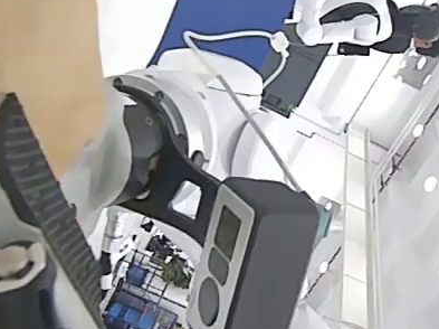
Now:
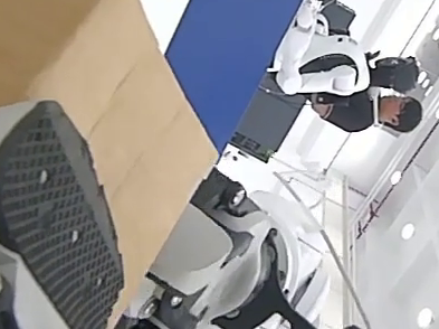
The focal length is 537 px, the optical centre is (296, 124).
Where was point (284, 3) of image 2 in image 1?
out of view
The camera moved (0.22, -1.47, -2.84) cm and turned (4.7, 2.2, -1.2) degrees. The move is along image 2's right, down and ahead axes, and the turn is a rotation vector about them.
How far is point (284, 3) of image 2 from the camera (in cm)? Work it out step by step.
Same point in image 1: out of view, so can't triangulate
Estimated depth ≈ 114.5 cm
